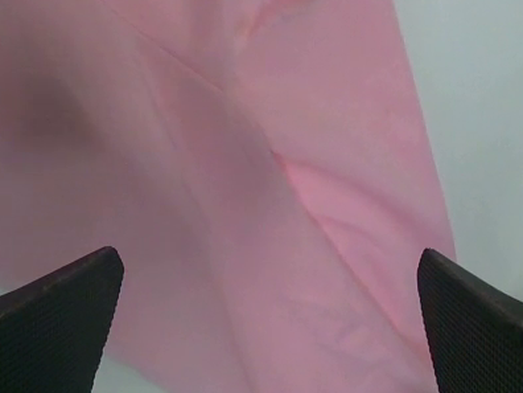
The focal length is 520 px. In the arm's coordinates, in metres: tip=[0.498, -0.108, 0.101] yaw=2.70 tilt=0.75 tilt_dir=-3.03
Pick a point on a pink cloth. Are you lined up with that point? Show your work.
Pink cloth: pixel (152, 68)
Where the gripper would land if lowered vertically: (145, 161)
Gap right in the picture ~ 0.007 m
Gap up in the picture ~ 0.036 m
Picture right, in the arm's axes = (cos(yaw), sin(yaw)) = (cos(2.70), sin(2.70)) = (-0.904, 0.427)
Picture up, in the arm's axes = (-sin(yaw), cos(yaw)) = (-0.427, -0.904)
Move = gap right * picture right + gap up * picture up = 0.007 * (-0.904, 0.427) + 0.036 * (-0.427, -0.904) = (-0.022, -0.030) m
Goal = tip + move = (0.498, -0.108) + (-0.022, -0.030) = (0.476, -0.138) m
Length of the move = sqrt((-0.022)**2 + (-0.030)**2) = 0.037 m
Lined up (within 0.02 m)? 0.037 >= 0.02, so no
